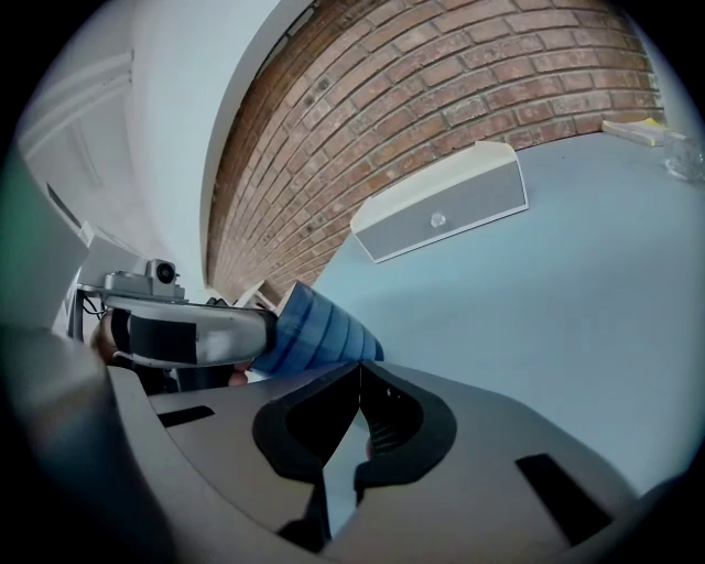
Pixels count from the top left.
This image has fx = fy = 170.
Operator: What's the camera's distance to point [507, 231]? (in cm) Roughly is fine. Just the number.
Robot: 15
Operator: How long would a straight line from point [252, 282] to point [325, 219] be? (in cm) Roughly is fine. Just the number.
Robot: 136
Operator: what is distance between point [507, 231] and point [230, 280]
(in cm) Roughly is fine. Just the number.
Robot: 259
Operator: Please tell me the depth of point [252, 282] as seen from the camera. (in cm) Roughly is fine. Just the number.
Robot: 158
